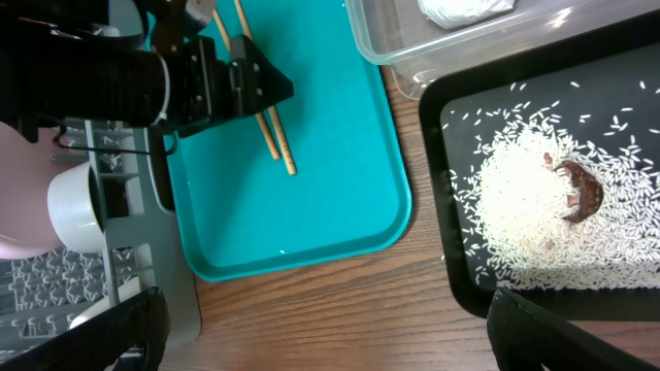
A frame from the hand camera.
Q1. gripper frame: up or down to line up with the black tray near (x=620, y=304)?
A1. Down

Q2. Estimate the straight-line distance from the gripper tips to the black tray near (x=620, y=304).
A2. 25 centimeters

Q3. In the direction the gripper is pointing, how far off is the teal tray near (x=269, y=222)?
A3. 26 centimeters

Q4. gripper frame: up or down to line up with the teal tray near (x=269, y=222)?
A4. Down

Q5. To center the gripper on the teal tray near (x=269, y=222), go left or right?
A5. Left

